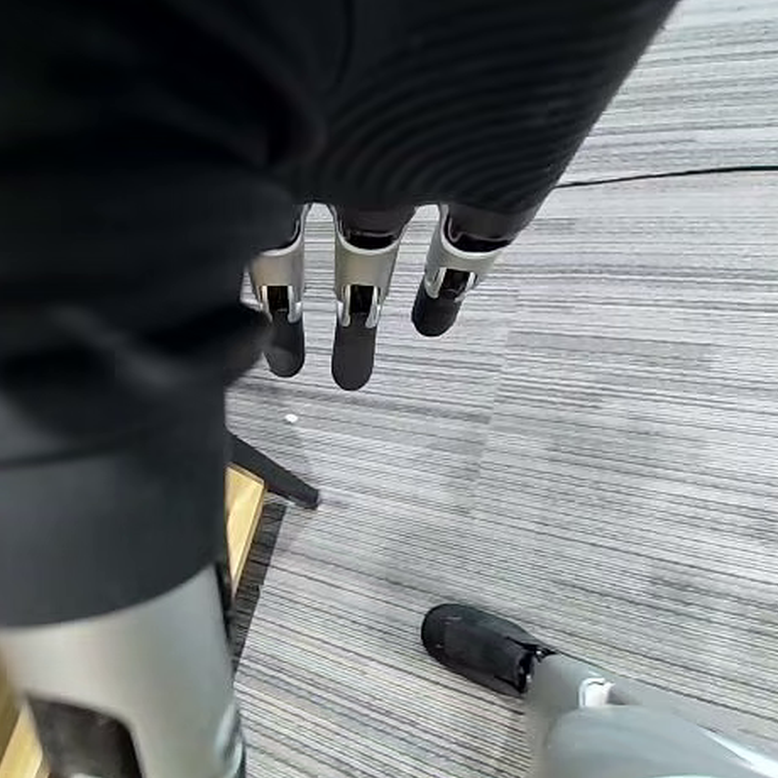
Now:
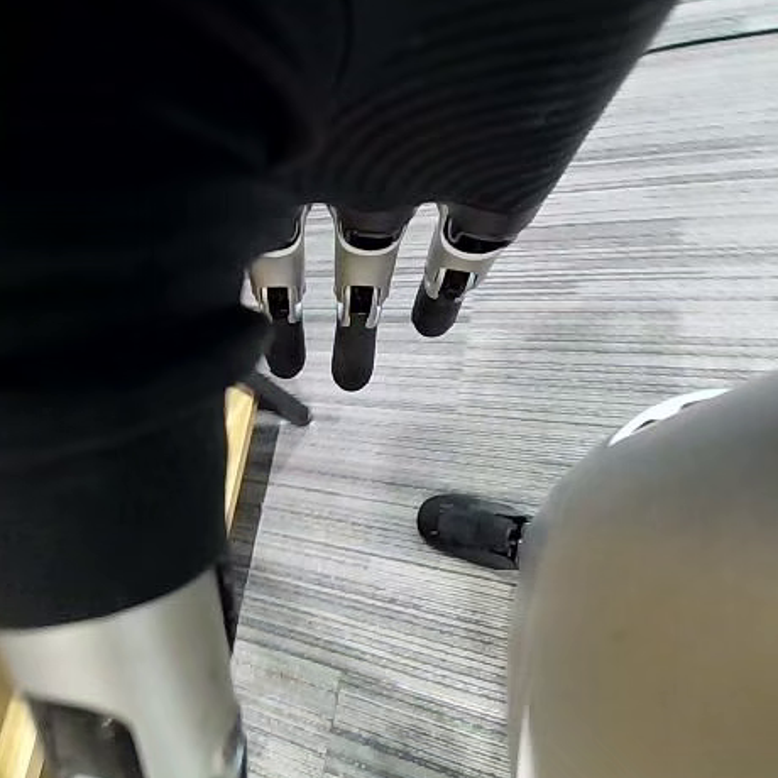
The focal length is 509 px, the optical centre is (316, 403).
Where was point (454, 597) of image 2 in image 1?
[453, 718]
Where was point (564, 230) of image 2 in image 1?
[591, 342]
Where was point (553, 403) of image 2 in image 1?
[571, 521]
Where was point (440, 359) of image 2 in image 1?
[456, 457]
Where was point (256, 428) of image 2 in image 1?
[263, 510]
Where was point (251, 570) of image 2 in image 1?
[242, 660]
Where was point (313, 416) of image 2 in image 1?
[322, 500]
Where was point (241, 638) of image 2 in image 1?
hidden
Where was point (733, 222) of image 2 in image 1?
[765, 355]
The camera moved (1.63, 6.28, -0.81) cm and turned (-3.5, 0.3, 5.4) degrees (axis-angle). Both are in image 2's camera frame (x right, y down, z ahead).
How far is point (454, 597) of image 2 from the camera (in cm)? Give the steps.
Same point in image 1: (453, 718)
Lens distortion: small
Without the rotation = (453, 718) rotated by (3.5, -0.3, -5.4) degrees = (472, 663)
Disparity in y = 663 - 597 = 66 px
Pixels from centre = 663 - 403 = 260 px
Depth = (focal length × move down - pixels from centre × move ahead) / disparity = (509 × 6.28 - 260 × (-0.81)) / 66 = (3196.52 - (-210.6)) / 66 = 3407.12 / 66 = 51.6 cm
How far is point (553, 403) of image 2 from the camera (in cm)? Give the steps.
Same point in image 1: (571, 521)
Lens distortion: small
Without the rotation = (571, 521) rotated by (3.5, -0.3, -5.4) degrees = (573, 465)
Disparity in y = 465 - 403 = 62 px
Pixels from centre = 465 - 403 = 62 px
Depth = (focal length × move down - pixels from centre × move ahead) / disparity = (509 × 6.28 - 62 × (-0.81)) / 62 = (3196.52 - (-50.22)) / 62 = 3246.74 / 62 = 52.4 cm
